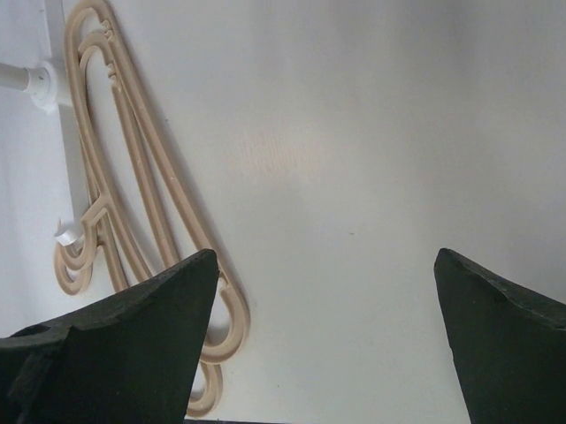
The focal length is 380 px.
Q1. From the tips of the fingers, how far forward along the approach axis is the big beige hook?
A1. 17.1 centimetres

